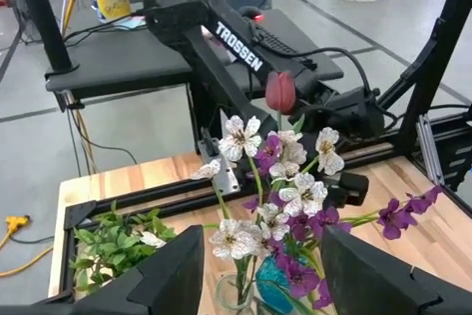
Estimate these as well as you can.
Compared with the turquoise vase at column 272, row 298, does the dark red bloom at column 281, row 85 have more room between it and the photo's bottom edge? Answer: Yes.
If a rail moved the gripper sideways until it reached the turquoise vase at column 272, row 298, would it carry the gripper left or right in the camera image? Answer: Right.
